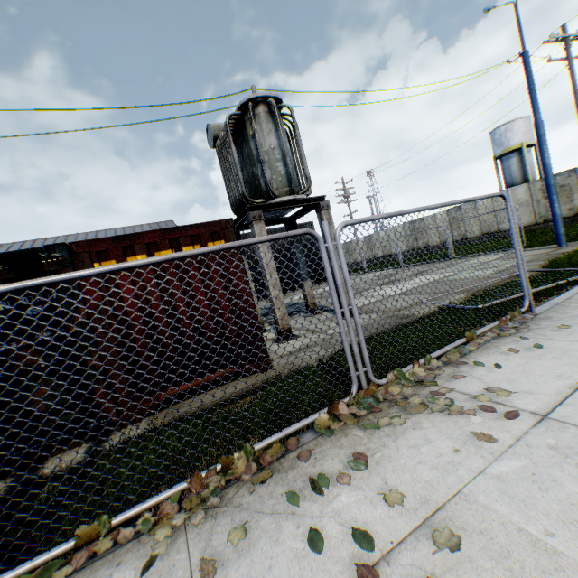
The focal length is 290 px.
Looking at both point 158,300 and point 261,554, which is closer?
point 261,554

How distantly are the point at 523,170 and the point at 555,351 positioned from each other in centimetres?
4260

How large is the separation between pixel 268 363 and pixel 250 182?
224 inches

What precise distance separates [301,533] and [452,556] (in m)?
0.93

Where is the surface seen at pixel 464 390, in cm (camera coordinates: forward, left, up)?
(322, -196, -113)

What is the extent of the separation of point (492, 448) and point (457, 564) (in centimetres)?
104

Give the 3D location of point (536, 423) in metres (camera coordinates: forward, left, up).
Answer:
(2.46, -2.11, -1.14)

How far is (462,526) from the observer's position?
176cm

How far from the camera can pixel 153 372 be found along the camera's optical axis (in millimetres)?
4797

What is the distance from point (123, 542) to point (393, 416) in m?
2.53

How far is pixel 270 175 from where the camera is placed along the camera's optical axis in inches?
312

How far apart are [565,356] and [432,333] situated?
76.3 inches

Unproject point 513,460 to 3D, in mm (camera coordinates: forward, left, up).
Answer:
(2148, -1668, -1272)

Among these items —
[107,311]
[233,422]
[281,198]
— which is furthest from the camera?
[281,198]

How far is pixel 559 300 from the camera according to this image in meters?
5.41

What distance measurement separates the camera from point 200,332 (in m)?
5.16

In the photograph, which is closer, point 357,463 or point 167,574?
point 167,574

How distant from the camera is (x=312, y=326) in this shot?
339 inches

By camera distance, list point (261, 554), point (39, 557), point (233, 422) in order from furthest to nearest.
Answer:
point (233, 422), point (39, 557), point (261, 554)

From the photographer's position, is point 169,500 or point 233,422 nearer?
point 169,500

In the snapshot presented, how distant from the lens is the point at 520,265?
16.1ft

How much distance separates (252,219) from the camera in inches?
291

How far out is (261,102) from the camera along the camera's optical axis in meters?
7.78
